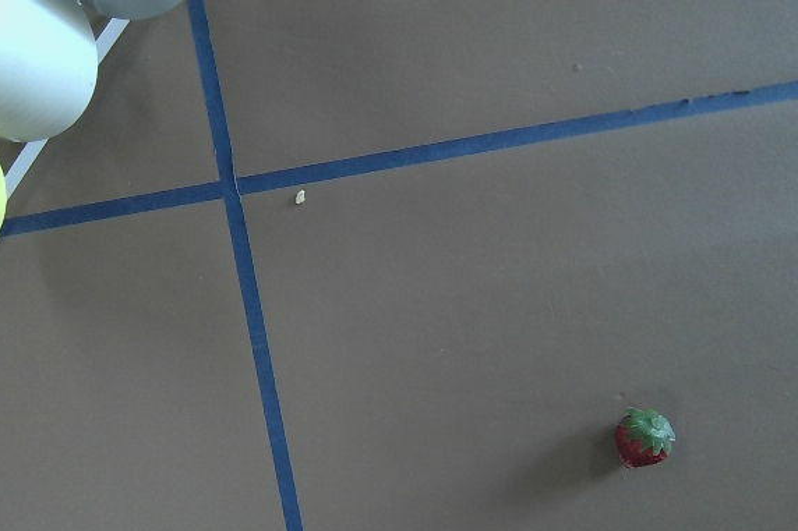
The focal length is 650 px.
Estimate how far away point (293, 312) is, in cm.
38.0
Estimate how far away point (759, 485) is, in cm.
39.1
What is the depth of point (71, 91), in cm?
27.6
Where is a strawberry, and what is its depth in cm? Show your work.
Location: (645, 432)
Endpoints: (645, 410), (645, 464)
Apparent size = 464 - 410 = 54 px
True size ~ 3.0 cm
Distance from the camera = focal length * true size / apparent size = 650 * 3.0 / 54 = 36.1 cm
